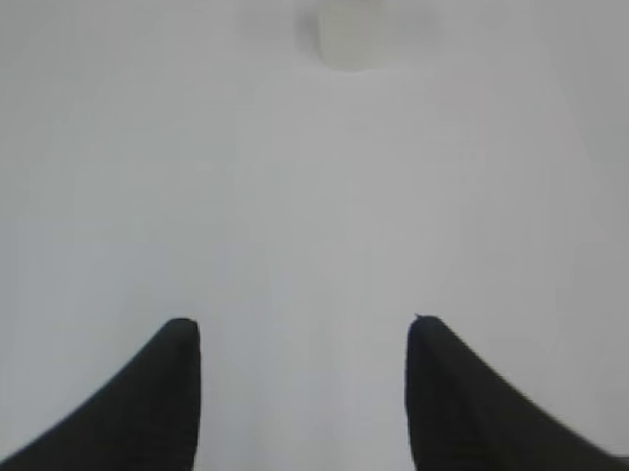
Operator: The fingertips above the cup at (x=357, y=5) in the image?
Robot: no
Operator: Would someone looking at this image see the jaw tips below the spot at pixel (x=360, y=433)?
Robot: no
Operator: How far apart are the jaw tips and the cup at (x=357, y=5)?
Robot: 40 cm
